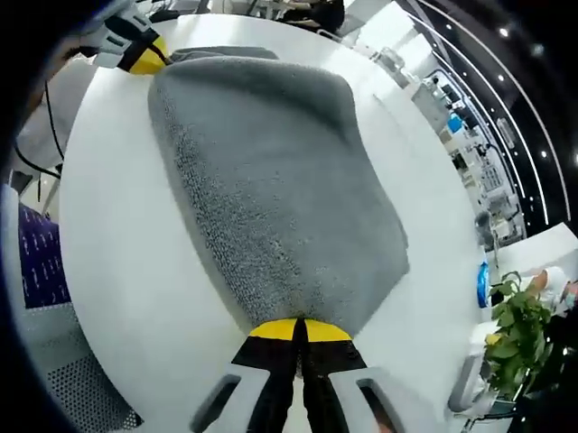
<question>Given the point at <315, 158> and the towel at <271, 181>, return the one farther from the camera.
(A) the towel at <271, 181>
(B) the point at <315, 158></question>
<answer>B</answer>
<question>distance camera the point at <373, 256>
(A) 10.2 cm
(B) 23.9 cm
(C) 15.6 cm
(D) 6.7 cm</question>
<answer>C</answer>
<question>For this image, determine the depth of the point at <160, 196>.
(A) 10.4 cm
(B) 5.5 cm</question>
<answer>A</answer>
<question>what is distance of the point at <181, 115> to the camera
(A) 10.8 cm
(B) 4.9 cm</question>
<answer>A</answer>
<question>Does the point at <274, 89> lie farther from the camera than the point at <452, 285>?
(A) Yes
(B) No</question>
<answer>B</answer>
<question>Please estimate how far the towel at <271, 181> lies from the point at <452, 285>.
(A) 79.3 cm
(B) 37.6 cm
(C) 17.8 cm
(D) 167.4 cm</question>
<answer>B</answer>
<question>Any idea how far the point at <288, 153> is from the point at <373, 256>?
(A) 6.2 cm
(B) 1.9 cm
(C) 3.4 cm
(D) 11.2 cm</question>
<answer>D</answer>
